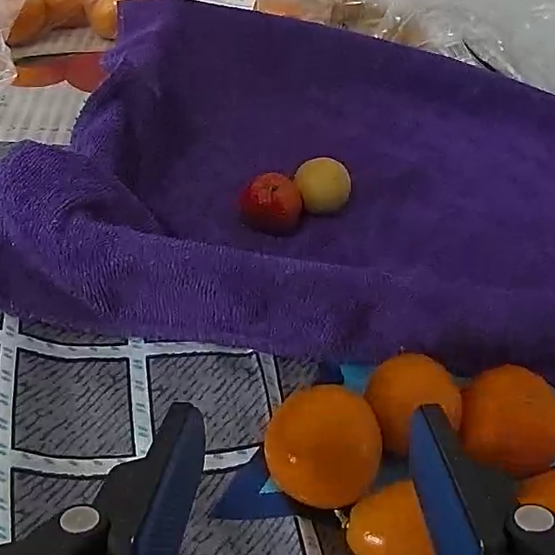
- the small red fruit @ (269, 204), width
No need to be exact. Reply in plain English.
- The small red fruit @ (269, 204) is roughly 24 millimeters across.
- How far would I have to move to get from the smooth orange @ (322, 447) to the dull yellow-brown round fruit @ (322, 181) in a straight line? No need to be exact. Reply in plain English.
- A straight line from the smooth orange @ (322, 447) to the dull yellow-brown round fruit @ (322, 181) would be 114 millimeters long.
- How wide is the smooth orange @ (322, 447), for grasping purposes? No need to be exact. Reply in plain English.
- The width of the smooth orange @ (322, 447) is 32 millimeters.
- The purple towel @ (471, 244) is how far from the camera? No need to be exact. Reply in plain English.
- From the viewpoint of this photo, the purple towel @ (471, 244) is 237 millimeters away.
